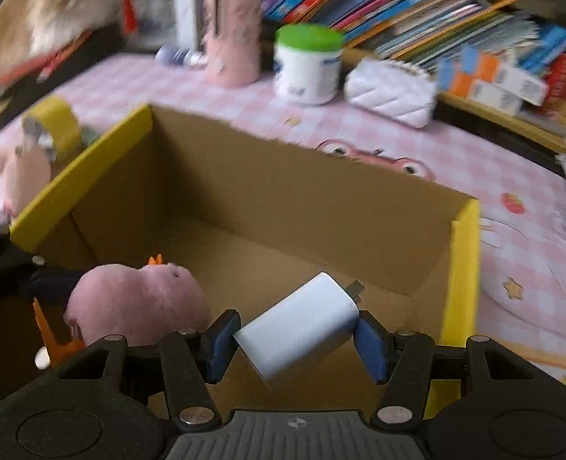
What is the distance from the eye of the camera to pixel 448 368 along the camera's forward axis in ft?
0.266

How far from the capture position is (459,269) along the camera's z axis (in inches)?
6.26

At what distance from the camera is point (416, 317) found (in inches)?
8.62

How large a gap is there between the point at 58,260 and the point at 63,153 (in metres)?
0.223

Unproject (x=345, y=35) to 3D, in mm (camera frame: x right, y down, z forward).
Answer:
(106, -336, 508)

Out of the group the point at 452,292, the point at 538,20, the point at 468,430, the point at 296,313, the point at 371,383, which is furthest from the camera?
the point at 538,20

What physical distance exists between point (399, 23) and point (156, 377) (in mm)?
587

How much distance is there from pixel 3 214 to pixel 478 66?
2.206ft

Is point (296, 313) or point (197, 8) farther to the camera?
point (197, 8)

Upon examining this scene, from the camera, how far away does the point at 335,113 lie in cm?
44.7

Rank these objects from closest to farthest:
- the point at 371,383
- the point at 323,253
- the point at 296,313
the point at 296,313
the point at 371,383
the point at 323,253

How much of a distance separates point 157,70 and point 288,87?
27.0 centimetres

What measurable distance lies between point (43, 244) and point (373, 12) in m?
0.555

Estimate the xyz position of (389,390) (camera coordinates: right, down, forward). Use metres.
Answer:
(0.023, 0.034, 0.064)

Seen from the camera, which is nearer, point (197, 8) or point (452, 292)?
point (452, 292)

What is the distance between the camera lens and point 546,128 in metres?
0.424

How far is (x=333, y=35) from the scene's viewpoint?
1.334ft

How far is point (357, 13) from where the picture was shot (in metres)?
0.473

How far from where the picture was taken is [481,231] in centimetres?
32.3

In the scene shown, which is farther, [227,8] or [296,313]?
[227,8]

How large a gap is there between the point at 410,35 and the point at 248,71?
27.8cm

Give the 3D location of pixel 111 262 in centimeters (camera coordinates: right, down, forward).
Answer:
(-13.9, 2.5, 24.8)

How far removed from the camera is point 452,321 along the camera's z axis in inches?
5.55
